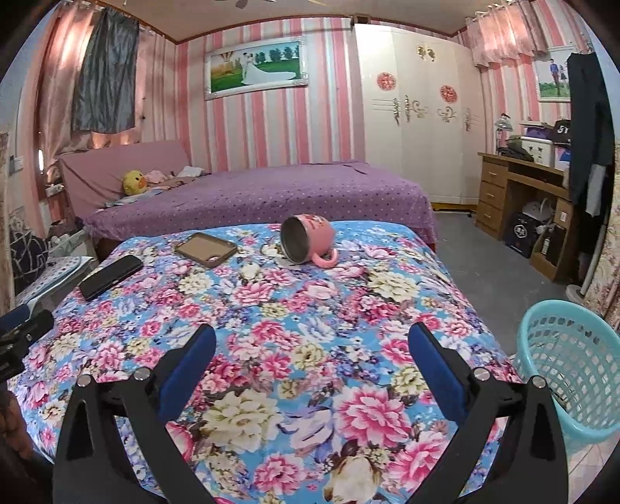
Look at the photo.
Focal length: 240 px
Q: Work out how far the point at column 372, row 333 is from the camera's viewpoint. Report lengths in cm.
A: I'd estimate 24 cm.
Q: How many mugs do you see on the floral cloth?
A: Just one.
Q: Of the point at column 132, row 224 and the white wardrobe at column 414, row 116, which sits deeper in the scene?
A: The white wardrobe at column 414, row 116 is further away.
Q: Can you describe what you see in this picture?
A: I see a bedroom with striped walls, a bed, a wardrobe and a desk, and in front of my gripper a floral-covered surface with a few objects lying on it.
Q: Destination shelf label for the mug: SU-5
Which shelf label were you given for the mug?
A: SU-5.
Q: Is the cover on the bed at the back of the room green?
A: No, it's purple.
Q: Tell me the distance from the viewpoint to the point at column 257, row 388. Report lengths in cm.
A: It's 18 cm away.
